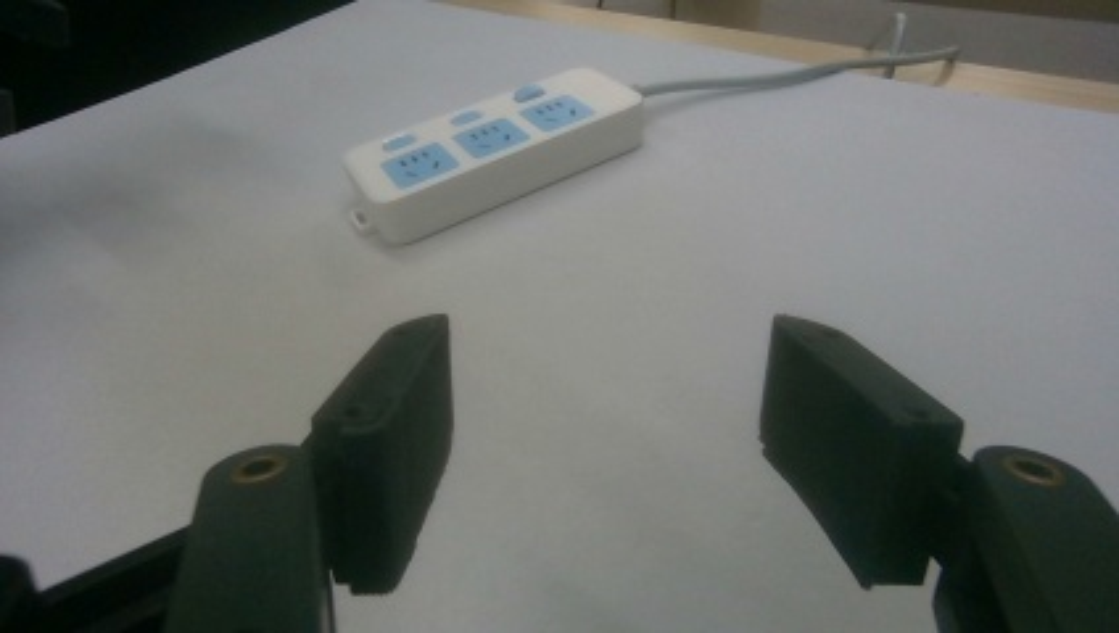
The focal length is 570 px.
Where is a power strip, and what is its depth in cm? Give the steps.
Position in the image: (444, 170)
Opposite edges: (367, 200), (639, 100)
Size in pixels = √((639 − 367)² + (200 − 100)²) = 290 px
Real size ≈ 16.1 cm
Distance from the camera = focal length × real size / size in pixels = 570 × 16.1 / 290 = 31.6 cm
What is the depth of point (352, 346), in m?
0.252
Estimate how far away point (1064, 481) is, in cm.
6.2
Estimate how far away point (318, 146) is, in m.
0.389
